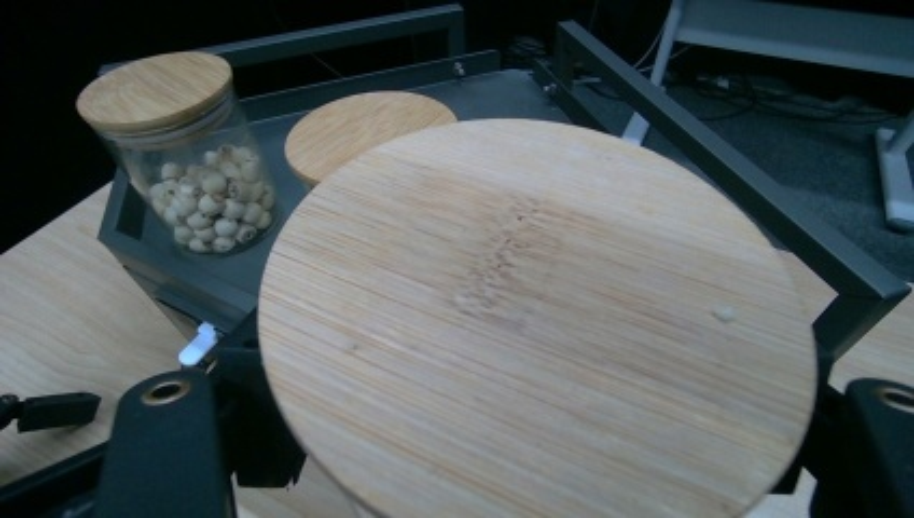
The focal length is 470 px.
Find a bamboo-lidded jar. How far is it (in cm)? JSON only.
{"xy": [160, 108], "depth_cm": 20.3}
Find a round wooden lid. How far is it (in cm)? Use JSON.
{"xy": [537, 346], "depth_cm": 6.8}
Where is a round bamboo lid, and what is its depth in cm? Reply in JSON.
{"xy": [371, 117], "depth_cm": 19.0}
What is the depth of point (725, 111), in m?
1.663
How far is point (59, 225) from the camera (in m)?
0.474
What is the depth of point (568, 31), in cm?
31.0
